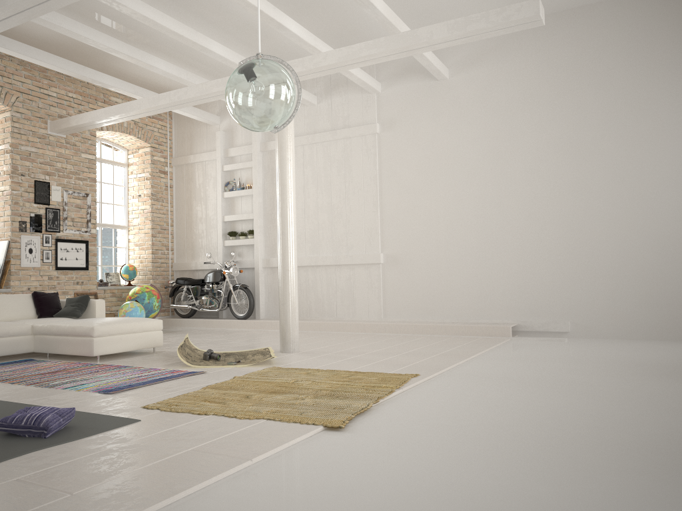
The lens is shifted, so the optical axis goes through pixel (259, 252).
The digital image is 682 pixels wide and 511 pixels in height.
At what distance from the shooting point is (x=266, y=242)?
449 inches

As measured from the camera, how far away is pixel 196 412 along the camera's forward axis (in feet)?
12.9

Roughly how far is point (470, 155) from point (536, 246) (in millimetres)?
1738

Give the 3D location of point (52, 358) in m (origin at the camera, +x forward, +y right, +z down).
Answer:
(7.09, -2.46, 1.27)

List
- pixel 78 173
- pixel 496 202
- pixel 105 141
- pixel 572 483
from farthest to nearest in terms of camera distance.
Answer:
pixel 105 141, pixel 78 173, pixel 496 202, pixel 572 483

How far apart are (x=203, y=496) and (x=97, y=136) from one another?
10296mm

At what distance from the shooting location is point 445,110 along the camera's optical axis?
9.62m

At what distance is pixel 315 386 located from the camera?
15.8 feet

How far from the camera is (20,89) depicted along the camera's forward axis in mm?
9654

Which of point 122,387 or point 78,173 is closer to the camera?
point 122,387

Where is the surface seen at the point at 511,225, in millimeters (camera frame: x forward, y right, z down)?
(9020, 3839, -414)

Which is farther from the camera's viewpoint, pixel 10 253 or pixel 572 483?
pixel 10 253

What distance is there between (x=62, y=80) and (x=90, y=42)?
2766 mm

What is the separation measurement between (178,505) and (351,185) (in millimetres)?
8603

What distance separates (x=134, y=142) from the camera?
39.6 feet

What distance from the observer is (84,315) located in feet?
26.8

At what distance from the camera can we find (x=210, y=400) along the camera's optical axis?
436 cm

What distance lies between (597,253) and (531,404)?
5269mm

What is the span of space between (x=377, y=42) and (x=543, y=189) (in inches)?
147

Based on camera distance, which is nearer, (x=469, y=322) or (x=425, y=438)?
(x=425, y=438)

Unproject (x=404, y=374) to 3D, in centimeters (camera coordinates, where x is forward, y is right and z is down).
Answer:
(538, 132, 110)

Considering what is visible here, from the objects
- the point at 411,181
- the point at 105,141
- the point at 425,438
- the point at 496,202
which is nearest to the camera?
the point at 425,438

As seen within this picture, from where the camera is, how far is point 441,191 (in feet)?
31.5
